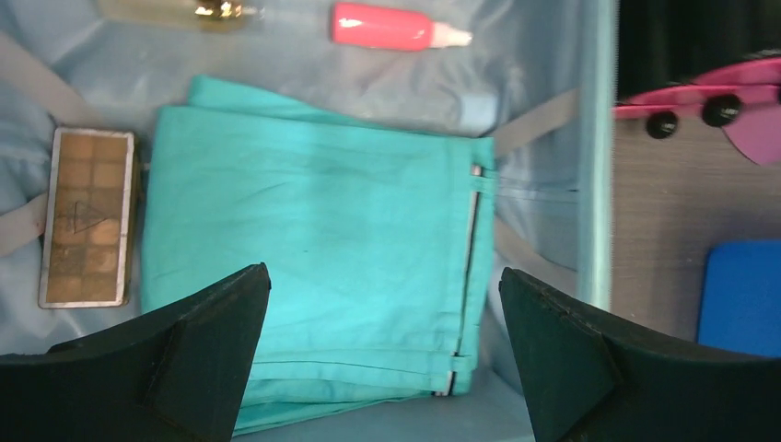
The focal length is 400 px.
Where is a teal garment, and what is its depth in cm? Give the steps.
Pixel: (318, 193)
Opposite edges: (144, 242), (483, 295)
Size in the image = sqrt((483 - 144)**2 + (295 - 242)**2) = 343 px
Real size ~ 27.1 cm
Depth = focal length * real size / size in the image = 400 * 27.1 / 343 = 31.6 cm
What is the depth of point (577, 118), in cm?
30.9
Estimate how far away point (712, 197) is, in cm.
48.2
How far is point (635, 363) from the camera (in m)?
0.066
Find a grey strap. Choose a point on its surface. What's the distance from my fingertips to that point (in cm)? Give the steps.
Where the fingertips would meet: at (382, 271), depth ~ 14.9 cm
Grey strap: at (554, 112), depth ~ 32.2 cm
Forward = object depth - fingertip depth = 32.2 - 14.9 = 17.3 cm
Right of the fingertips ~ 13.7 cm
Down from the fingertips ~ -10.7 cm
Total distance = sqrt(forward**2 + right**2 + down**2) = sqrt(17.3**2 + 13.7**2 + (-10.7)**2) = 24.5 cm
